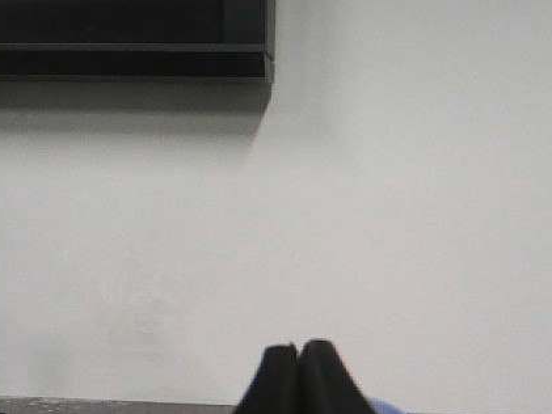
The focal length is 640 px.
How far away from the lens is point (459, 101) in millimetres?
573

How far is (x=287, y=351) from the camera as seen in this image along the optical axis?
0.352ft

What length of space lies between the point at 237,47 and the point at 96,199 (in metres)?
0.206

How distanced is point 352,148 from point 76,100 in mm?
257

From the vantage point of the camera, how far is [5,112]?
0.608 meters

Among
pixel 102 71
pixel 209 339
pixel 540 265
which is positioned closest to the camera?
pixel 102 71

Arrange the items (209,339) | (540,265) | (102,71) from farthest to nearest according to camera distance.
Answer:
(209,339), (540,265), (102,71)

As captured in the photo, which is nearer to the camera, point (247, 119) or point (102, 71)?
point (102, 71)

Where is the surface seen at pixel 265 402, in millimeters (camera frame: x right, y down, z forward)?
(-1, 26, 86)

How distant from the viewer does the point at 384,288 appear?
594mm

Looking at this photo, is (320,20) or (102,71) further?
(320,20)

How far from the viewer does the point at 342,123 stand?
0.587 m

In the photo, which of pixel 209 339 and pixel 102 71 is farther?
pixel 209 339

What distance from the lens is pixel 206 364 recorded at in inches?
24.32

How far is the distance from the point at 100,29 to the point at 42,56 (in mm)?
51

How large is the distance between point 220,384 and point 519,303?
0.289 meters

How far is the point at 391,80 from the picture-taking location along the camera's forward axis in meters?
0.578

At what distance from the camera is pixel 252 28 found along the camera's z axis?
511 mm

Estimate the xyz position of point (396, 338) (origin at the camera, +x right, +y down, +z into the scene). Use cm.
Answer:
(11.2, 12.3, 59.7)

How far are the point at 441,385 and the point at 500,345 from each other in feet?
0.216

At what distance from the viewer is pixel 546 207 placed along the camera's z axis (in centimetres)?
57.3

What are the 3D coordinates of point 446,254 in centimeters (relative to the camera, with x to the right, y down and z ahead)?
(15.6, 4.4, 58.6)

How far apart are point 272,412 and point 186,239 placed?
53.1 centimetres
